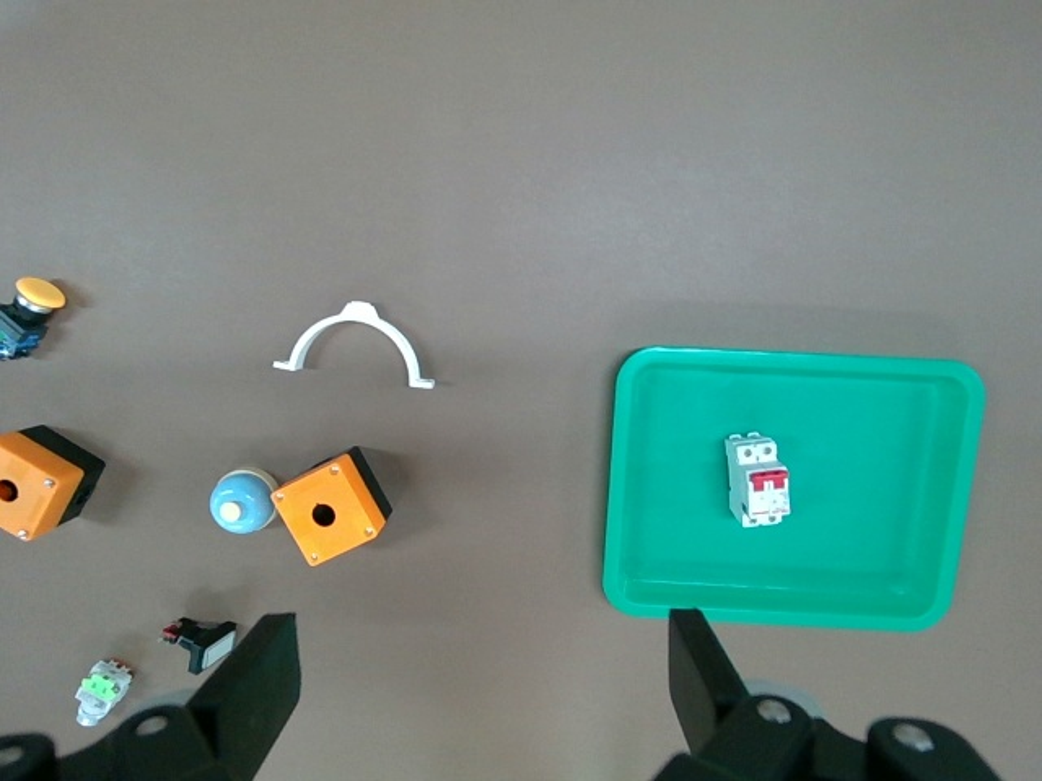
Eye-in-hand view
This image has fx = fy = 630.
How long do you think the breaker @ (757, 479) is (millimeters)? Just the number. 85
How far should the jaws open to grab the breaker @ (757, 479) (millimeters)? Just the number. 55
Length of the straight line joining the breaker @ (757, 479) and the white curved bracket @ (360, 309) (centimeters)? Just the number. 38.8
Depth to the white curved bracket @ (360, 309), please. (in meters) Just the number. 0.587
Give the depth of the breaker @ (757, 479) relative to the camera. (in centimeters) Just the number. 54.2
